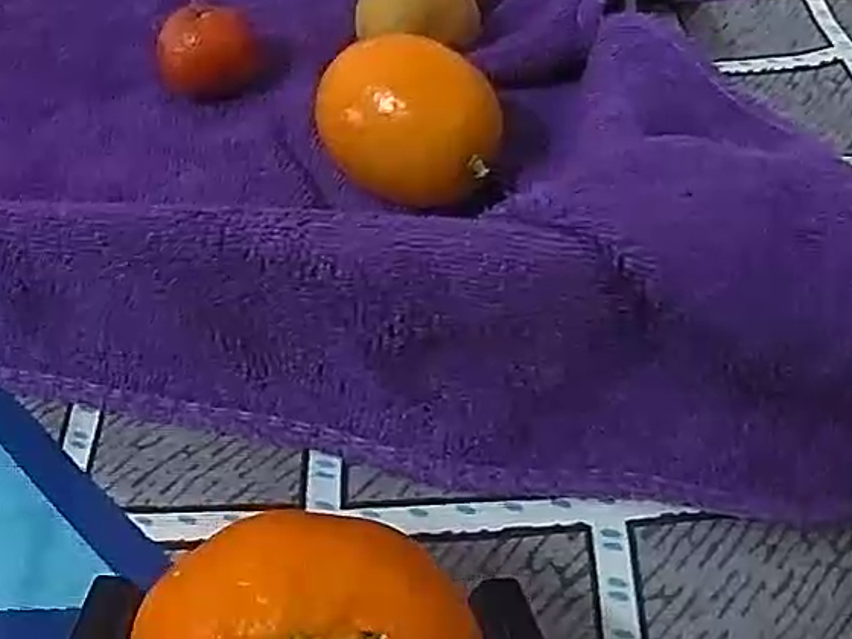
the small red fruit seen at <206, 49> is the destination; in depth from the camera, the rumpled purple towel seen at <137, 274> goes farther
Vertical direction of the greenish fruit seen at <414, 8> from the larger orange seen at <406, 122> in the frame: up
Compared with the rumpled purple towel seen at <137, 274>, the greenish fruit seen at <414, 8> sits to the right in the photo.
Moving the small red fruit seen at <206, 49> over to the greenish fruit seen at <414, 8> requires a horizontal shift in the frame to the right.
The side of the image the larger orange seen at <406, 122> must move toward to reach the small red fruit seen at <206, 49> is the left.
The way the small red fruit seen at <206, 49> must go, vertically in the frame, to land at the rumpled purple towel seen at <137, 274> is down.
